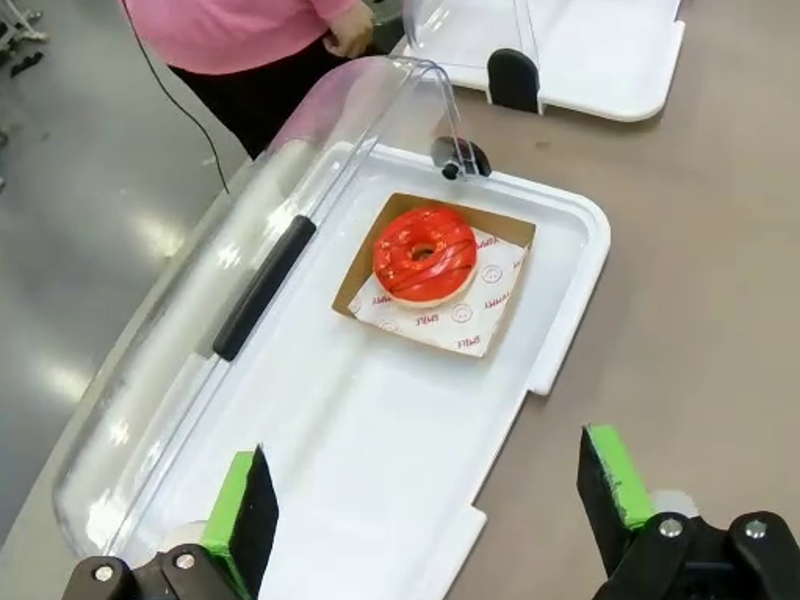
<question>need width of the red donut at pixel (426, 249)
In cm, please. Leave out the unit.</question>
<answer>8.8</answer>
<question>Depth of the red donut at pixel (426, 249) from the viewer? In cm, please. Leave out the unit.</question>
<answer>49.4</answer>
